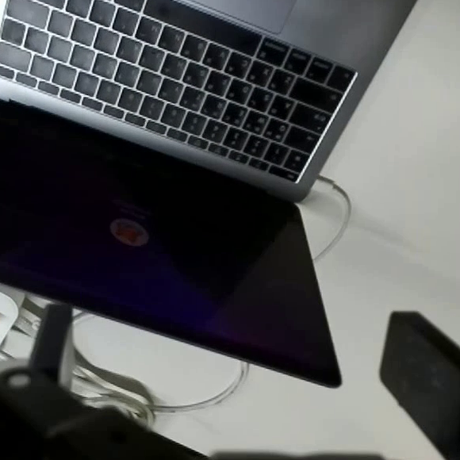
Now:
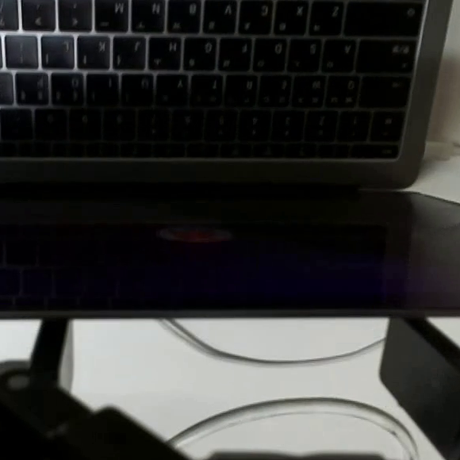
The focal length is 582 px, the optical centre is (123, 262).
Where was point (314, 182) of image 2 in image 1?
[239, 179]
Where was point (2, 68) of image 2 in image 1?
[67, 38]
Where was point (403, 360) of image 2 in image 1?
on the gripper
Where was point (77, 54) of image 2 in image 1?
[118, 46]
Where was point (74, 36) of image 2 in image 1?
[120, 35]
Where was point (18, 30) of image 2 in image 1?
[85, 18]
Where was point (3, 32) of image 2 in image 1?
[75, 16]
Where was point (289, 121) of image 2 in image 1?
[236, 136]
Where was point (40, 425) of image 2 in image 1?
on the gripper
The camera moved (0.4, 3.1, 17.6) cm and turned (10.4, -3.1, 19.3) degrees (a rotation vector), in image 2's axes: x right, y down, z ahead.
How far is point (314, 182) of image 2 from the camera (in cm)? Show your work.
Same point in image 1: (239, 179)
Lens distortion: small
With the camera's turn undone = (239, 179) rotated by (-10.4, 3.1, -19.3) degrees = (253, 244)
Parallax in y = 244 - 182 = 62 px
Pixels from centre = 244 - 262 = -18 px
Depth = (focal length × move down - pixels from centre × move ahead) / parallax = (582 × 3.1 - (-18) × 17.6) / 62 = (1804.2 - (-316.8)) / 62 = 2121 / 62 = 34.2 cm
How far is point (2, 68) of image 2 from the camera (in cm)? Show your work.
Same point in image 1: (67, 38)
Lens distortion: small
With the camera's turn undone = (67, 38) rotated by (-10.4, 3.1, -19.3) degrees = (50, 176)
Parallax in y = 176 - 68 = 108 px
Pixels from centre = 176 - 262 = -86 px
Depth = (focal length × move down - pixels from centre × move ahead) / parallax = (582 × 3.1 - (-86) × 17.6) / 108 = (1804.2 - (-1513.6)) / 108 = 3317.8 / 108 = 30.7 cm
